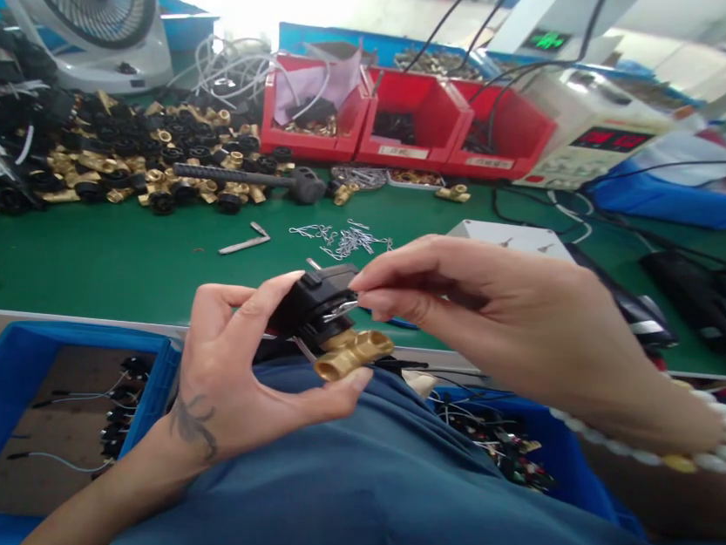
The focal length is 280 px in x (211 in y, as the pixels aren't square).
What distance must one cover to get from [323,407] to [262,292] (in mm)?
78

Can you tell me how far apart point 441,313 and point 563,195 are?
26.55 inches

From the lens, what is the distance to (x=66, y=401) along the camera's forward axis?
0.552 m

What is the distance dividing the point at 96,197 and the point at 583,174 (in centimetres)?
80.6

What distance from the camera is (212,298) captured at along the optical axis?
0.410ft

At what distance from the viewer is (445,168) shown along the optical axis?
1.908 ft

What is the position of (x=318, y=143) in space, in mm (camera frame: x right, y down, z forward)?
(-76, -276, 480)

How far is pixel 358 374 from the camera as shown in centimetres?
13.7

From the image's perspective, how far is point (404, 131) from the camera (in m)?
0.662

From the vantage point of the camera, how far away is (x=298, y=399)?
0.400 ft

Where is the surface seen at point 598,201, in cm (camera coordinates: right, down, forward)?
(40.1, -16.3, 69.1)

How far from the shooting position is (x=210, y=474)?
0.528 ft

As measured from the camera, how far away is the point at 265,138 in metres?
0.448

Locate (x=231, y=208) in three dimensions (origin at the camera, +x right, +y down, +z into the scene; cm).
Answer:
(-17.6, -11.9, 35.6)

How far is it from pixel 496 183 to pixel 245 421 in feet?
2.233

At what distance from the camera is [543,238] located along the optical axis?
0.415m
